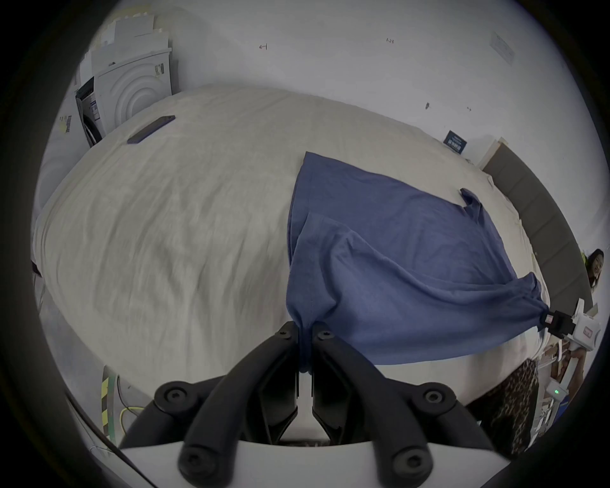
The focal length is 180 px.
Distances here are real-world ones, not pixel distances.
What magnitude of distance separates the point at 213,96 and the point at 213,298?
830mm

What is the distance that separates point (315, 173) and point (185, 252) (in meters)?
0.23

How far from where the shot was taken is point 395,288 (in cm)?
20.0

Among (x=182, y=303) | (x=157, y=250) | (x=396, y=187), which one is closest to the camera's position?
(x=182, y=303)

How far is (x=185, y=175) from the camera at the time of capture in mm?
243

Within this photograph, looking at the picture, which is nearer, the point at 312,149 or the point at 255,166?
the point at 255,166

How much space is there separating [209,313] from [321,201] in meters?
0.20

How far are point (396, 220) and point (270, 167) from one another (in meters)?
0.22

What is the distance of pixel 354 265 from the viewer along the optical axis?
0.20 metres

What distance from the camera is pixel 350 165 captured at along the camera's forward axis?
12.66 inches

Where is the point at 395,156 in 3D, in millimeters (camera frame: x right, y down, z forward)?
(247, -241, 416)

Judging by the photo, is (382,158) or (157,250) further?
(382,158)

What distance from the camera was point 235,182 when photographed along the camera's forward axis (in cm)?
25.0

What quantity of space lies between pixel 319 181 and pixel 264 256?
15.2 cm

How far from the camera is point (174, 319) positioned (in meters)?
0.14

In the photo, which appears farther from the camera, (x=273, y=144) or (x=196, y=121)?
(x=196, y=121)

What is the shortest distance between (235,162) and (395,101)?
3.394 feet

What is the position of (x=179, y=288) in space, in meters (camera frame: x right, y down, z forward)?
(-0.134, 0.046, 0.156)

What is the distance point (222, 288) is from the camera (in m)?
0.17

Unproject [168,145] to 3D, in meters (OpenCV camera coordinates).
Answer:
(-0.309, -0.225, 0.288)

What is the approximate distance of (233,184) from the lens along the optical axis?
0.25 metres

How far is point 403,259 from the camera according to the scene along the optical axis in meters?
0.22

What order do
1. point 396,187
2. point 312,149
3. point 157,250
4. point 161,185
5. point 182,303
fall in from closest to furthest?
point 182,303 → point 157,250 → point 161,185 → point 396,187 → point 312,149
